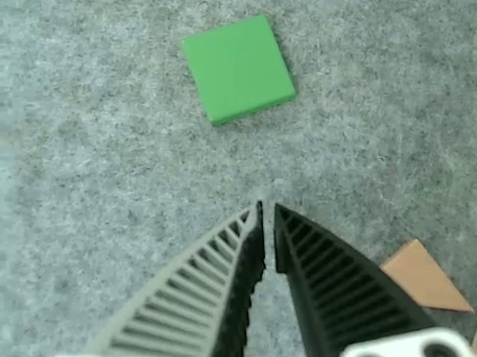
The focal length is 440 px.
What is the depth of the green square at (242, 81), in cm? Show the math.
Actual size ≈ 3.7 cm
Edge pixels: (223, 25), (253, 112)
Size in pixels = sqrt((253 - 223)^2 + (112 - 25)^2) = 92 px
Distance = focal length * actual size / size in pixels = 440 * 3.7 / 92 = 17.7 cm
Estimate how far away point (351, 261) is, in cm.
10.3
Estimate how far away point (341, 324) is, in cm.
8.5
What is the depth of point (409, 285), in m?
0.167
